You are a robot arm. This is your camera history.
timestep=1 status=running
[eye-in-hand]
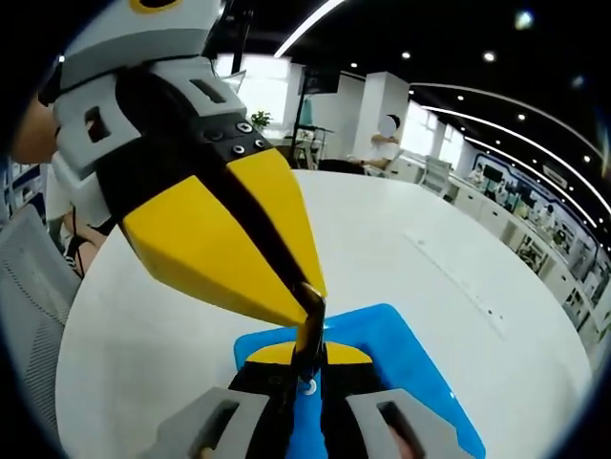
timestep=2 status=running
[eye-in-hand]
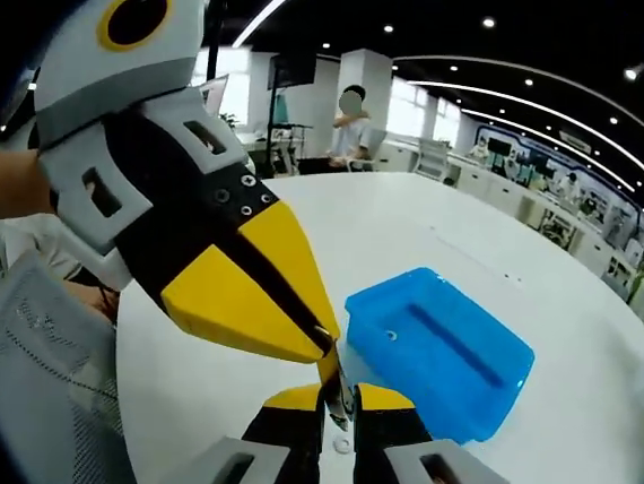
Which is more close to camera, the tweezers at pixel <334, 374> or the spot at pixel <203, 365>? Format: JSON {"value": "tweezers at pixel <334, 374>"}
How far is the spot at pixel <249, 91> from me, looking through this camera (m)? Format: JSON {"value_m": 3.346}
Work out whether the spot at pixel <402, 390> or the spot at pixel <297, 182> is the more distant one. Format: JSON {"value": "spot at pixel <297, 182>"}
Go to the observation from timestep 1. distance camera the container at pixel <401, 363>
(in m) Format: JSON {"value_m": 0.126}
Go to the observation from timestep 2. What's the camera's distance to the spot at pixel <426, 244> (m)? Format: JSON {"value_m": 0.424}
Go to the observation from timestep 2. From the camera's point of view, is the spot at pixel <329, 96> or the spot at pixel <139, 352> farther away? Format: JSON {"value": "spot at pixel <329, 96>"}
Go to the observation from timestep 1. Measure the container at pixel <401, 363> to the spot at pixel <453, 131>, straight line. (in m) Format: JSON {"value_m": 6.352}
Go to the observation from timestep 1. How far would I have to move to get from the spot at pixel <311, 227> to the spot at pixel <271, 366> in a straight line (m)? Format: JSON {"value_m": 0.285}
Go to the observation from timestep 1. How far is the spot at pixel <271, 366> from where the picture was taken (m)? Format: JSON {"value_m": 0.072}
